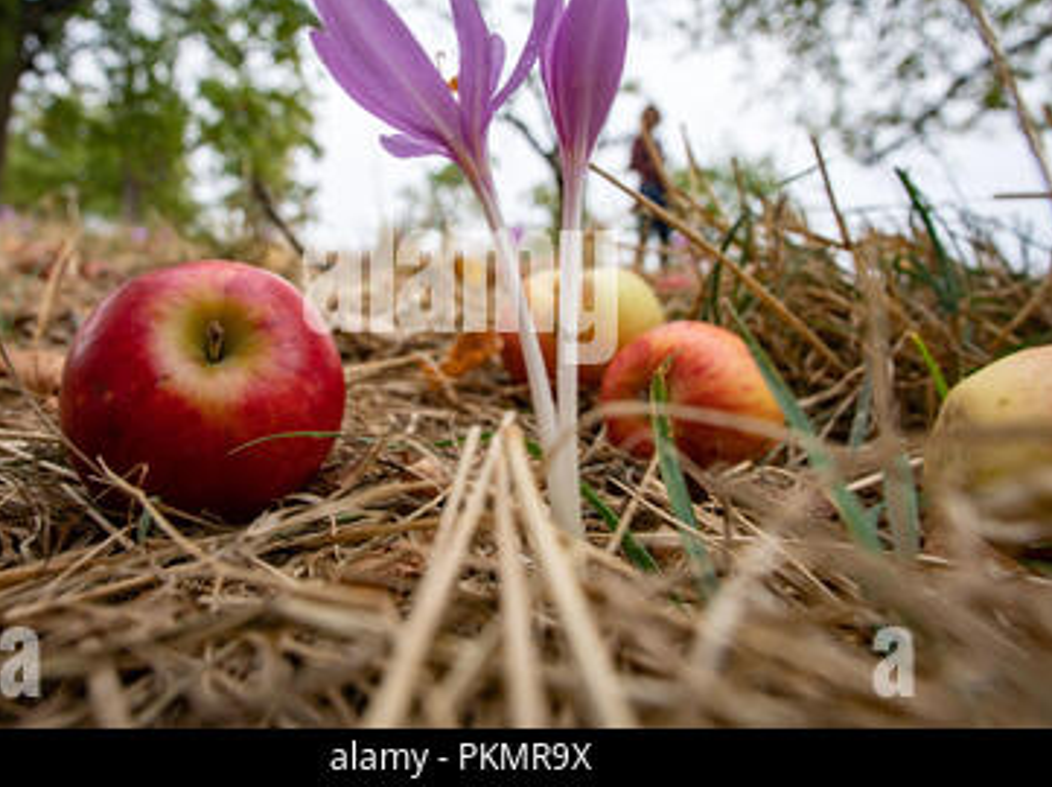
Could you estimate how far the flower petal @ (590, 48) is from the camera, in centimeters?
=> 17.7 centimeters
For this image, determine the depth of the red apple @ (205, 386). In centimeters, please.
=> 20.4 centimeters
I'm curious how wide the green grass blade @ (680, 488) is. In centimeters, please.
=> 0.5 centimeters
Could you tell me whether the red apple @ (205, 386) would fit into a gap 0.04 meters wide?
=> No
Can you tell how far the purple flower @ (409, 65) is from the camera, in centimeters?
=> 18.3 centimeters
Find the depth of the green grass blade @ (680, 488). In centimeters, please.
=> 17.4 centimeters
